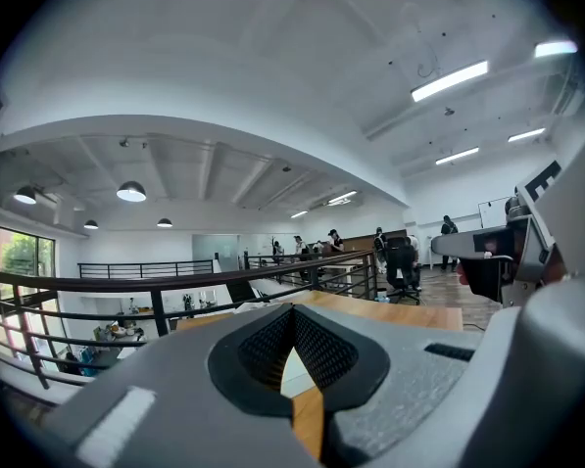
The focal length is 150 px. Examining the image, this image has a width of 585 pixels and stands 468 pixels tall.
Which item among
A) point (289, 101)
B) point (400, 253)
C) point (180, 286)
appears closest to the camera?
point (180, 286)

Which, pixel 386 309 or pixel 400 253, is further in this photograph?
pixel 400 253

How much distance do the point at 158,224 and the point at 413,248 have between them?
6499 millimetres

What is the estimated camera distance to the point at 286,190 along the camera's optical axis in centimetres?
533.1

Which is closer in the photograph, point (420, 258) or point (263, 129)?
point (263, 129)

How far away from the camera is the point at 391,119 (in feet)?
7.077

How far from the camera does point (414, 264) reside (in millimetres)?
2095

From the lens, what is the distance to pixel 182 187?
4.354 meters

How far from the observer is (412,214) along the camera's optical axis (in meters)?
4.082

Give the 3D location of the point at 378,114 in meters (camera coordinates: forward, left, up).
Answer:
(2.189, -1.719, 2.395)

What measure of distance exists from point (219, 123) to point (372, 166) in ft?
9.039

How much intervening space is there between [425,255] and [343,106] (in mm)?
4842

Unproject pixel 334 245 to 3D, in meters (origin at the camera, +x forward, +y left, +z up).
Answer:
(3.761, -1.100, -0.296)

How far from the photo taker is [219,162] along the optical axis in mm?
3649

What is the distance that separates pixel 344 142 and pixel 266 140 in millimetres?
1468

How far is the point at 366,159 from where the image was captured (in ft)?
8.066

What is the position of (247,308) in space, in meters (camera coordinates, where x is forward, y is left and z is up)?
(0.756, 0.252, -0.421)

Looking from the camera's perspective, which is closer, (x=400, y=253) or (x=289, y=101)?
(x=289, y=101)

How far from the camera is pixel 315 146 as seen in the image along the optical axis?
156.7 centimetres

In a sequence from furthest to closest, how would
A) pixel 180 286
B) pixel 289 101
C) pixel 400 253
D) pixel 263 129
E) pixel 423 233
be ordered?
pixel 423 233, pixel 400 253, pixel 289 101, pixel 263 129, pixel 180 286

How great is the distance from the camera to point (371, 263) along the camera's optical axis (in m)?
2.021

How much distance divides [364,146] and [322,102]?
1.180 meters

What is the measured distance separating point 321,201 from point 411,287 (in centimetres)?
458.2
